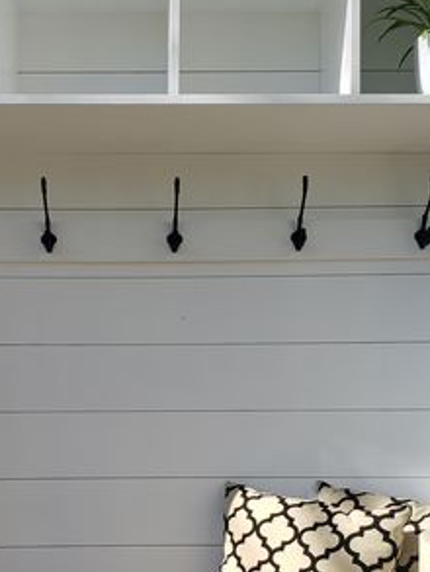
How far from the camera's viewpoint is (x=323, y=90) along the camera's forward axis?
8.08 ft

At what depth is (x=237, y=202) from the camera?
2.39 m

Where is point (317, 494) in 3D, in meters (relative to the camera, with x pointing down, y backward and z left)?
(0.52, -2.27, -0.26)

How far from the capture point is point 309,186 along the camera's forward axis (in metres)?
2.40

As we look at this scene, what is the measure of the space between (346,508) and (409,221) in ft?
2.46

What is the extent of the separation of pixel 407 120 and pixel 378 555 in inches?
38.5

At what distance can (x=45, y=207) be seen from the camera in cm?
228

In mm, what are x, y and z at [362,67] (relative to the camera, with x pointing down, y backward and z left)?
(-549, -2477, -373)

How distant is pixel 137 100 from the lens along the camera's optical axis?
6.68ft

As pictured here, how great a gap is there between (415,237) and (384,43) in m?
0.50

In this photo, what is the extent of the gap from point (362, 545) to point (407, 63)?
1.23m

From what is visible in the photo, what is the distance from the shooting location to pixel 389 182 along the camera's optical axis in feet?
7.92

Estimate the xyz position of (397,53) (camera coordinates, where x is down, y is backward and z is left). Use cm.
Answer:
(-58, -248, -46)

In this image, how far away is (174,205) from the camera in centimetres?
237

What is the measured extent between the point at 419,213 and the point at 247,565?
3.25ft

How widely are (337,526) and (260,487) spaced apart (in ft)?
1.03

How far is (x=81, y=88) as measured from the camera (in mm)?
2454

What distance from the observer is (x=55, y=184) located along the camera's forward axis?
2365 millimetres
